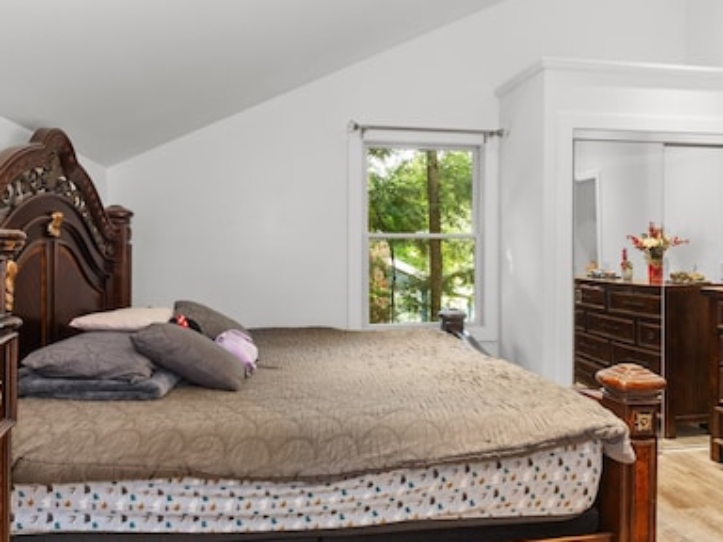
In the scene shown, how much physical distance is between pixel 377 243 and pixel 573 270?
1.31 m

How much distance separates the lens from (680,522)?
2647 millimetres

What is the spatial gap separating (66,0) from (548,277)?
3.03 metres

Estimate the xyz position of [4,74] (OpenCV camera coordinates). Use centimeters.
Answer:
(-116, -64, 212)

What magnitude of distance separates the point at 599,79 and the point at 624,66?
6.4 inches

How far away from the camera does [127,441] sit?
5.27 feet

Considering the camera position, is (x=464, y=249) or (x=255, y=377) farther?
(x=464, y=249)

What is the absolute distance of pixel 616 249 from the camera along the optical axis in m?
4.01

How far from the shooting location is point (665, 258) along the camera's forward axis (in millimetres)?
3978

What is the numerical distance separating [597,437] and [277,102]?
10.2 ft

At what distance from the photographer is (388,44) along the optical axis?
415 cm

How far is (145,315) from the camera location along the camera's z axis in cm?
256

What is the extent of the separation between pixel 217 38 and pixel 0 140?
93 centimetres

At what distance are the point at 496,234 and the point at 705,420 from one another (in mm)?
1796

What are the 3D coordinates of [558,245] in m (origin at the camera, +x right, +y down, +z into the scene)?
(1.23, -0.16, 3.93)

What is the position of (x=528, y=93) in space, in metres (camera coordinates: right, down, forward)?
(1.06, -1.13, 4.06)

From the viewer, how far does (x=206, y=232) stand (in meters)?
4.12

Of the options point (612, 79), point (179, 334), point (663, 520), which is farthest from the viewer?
point (612, 79)

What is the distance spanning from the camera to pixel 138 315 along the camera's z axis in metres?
2.54

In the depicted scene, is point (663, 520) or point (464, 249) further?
point (464, 249)

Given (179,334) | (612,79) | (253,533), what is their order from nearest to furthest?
(253,533) → (179,334) → (612,79)

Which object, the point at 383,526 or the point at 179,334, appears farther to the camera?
the point at 179,334

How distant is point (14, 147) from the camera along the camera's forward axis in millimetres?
2316
